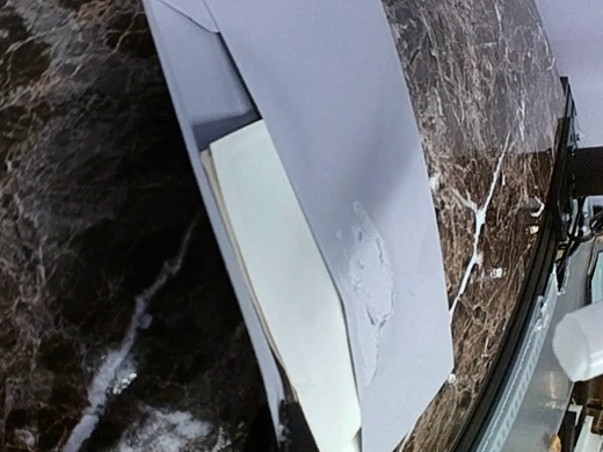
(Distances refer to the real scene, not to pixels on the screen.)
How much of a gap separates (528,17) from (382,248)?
422mm

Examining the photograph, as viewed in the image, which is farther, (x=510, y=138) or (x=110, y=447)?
(x=510, y=138)

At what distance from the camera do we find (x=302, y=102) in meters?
0.129

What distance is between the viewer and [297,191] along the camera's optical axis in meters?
0.126

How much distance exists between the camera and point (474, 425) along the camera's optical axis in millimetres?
265

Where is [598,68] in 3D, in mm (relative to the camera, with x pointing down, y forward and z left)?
(-244, 489, -490)

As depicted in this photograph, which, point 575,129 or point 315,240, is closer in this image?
point 315,240

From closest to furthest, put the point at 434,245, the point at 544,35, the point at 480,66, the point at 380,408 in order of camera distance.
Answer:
the point at 380,408, the point at 434,245, the point at 480,66, the point at 544,35

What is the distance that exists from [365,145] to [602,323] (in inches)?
4.18

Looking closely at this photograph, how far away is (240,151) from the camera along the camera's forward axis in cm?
11.0

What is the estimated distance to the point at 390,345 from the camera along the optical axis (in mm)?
166

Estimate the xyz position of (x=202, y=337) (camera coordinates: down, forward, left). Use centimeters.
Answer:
(3.4, 11.5, 3.0)

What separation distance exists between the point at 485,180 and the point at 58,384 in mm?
262

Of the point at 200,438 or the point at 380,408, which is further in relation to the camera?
the point at 380,408

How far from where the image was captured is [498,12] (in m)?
0.302

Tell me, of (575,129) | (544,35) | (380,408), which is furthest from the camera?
(575,129)

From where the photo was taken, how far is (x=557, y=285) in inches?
16.31

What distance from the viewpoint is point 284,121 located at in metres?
0.124

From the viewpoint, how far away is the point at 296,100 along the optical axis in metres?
0.128

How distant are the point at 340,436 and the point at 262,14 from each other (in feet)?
0.524

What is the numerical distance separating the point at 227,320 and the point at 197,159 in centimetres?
5.1

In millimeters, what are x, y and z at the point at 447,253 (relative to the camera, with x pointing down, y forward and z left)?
(16, 213, -81)

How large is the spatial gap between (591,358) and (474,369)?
18.7 centimetres
